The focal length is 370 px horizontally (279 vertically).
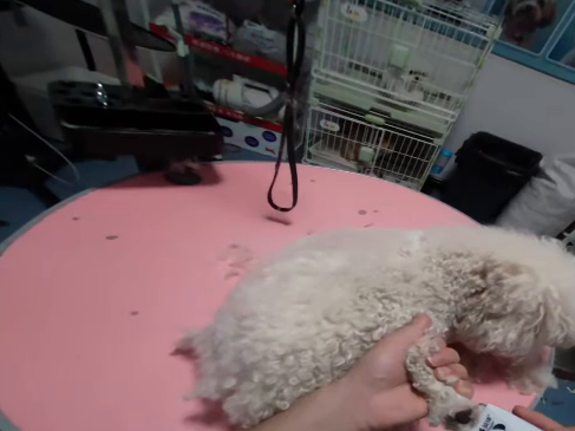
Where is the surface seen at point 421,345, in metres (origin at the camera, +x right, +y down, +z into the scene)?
(0.097, 0.130, 0.252)

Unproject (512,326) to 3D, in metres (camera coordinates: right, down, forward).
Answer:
(0.214, 0.137, 0.299)

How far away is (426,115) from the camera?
168.5 centimetres

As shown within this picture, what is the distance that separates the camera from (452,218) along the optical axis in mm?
700

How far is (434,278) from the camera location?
0.349 m

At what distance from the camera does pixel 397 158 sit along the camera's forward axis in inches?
83.32

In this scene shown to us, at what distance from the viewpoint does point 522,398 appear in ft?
1.119

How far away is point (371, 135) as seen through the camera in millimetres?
1908

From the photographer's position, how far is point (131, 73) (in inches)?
24.81

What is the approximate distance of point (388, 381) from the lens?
9.58 inches

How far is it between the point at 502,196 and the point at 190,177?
1.659 m

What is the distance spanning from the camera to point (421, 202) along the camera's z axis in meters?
0.755

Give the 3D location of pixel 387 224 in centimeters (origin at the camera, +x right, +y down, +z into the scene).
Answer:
(17.7, 1.4, 66.6)
